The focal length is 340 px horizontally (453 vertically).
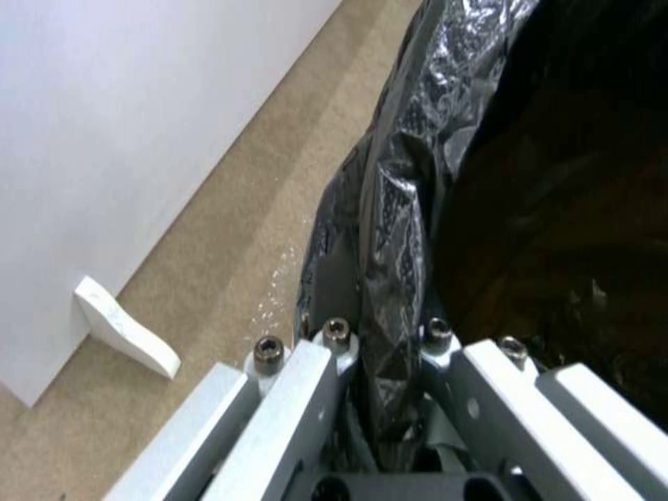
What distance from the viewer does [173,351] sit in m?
0.557

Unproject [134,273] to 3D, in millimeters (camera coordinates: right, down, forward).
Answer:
(-353, 31, 598)

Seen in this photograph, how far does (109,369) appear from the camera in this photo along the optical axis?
0.521 metres

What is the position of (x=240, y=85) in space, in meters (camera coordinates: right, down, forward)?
(-0.202, -0.266, 0.731)

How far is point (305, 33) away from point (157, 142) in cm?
62.1

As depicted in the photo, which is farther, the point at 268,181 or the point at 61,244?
the point at 268,181

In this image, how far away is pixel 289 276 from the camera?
676 mm

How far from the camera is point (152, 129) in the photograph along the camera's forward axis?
1.669 feet

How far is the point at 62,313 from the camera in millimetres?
455

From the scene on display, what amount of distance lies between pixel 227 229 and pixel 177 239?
0.310 ft

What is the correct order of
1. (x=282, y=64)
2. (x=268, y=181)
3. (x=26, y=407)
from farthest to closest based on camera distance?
(x=282, y=64)
(x=268, y=181)
(x=26, y=407)

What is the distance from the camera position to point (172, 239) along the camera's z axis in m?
0.647

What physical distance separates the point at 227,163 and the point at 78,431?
464 millimetres

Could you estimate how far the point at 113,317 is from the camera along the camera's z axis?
486 millimetres

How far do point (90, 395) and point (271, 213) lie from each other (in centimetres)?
39.5

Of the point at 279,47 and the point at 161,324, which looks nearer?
the point at 161,324

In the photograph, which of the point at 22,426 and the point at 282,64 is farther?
the point at 282,64

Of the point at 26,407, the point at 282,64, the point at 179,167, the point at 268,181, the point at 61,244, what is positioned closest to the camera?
the point at 61,244

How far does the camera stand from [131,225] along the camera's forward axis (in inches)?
21.05

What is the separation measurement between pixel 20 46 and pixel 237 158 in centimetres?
47.8

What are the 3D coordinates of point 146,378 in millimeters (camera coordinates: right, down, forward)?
(-294, 152, 530)

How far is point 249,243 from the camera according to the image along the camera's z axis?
2.250 feet

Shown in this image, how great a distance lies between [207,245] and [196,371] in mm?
191
